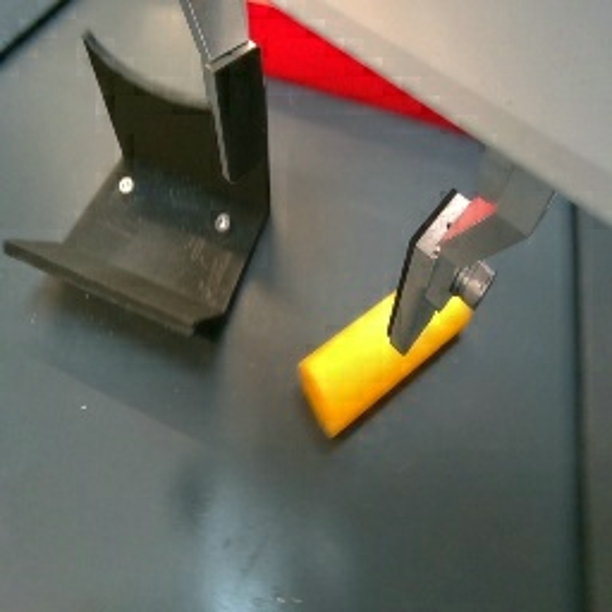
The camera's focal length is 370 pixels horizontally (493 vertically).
**Checking: how far is pixel [254, 505] from my camera right now? Answer in a sentence.**
From the lens, pixel [254, 505] is about 19 cm away.

**Pixel [135, 481] is how far from the camera? Answer in a sentence.**
Pixel [135, 481] lies at roughly 19 cm from the camera.

**Identify whichever of pixel [240, 237] and pixel [448, 137] lies farther from the camera. Answer in a sentence.**
Of pixel [240, 237] and pixel [448, 137], the camera is farther from pixel [448, 137].

**Please compare pixel [137, 529] and pixel [603, 288] and say which is nearer to the camera. Answer in a sentence.**
For pixel [137, 529] versus pixel [603, 288], closer to the camera is pixel [137, 529].

**What is the depth value of pixel [163, 175]? Answer in a sentence.**
The camera depth at pixel [163, 175] is 27 cm.

**Next, the distance between pixel [135, 481] and pixel [254, 505]. Answer in a sentence.**
Pixel [254, 505] lies at a distance from pixel [135, 481] of about 6 cm.

